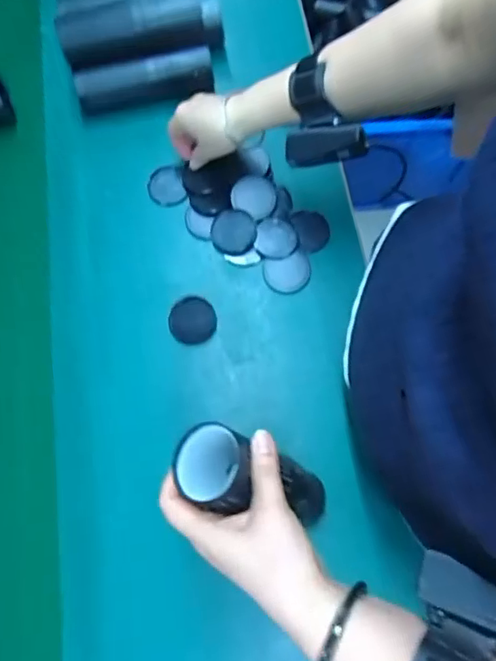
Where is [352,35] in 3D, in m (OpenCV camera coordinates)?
(0.087, -0.248, 0.430)

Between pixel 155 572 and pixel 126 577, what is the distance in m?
0.034

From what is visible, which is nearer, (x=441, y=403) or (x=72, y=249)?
(x=441, y=403)

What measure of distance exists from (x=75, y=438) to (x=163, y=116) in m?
0.413

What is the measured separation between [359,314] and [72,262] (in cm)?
36.9

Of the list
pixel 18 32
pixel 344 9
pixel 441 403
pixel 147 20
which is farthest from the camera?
pixel 344 9

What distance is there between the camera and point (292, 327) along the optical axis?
0.579 metres

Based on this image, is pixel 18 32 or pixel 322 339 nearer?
pixel 322 339

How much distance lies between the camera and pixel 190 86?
0.641 m

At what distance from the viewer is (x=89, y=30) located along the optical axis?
57.1 centimetres

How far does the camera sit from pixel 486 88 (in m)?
0.379

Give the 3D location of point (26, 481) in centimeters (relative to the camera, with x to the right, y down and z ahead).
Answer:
(-26.2, 17.4, 66.0)

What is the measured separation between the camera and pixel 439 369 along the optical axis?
302 mm

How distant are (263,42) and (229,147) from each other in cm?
61.9

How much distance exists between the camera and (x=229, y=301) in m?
0.576

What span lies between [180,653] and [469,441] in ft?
1.493

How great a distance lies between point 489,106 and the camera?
0.387m

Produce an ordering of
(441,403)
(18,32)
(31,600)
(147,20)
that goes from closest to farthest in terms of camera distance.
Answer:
1. (441,403)
2. (147,20)
3. (31,600)
4. (18,32)

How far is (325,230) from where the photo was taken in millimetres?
598

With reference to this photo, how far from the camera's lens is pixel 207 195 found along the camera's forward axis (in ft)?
1.983

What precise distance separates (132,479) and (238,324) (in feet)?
0.815

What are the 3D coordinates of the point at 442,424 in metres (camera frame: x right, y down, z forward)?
(0.108, 0.051, 0.308)

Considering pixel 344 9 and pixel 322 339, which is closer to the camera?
pixel 322 339
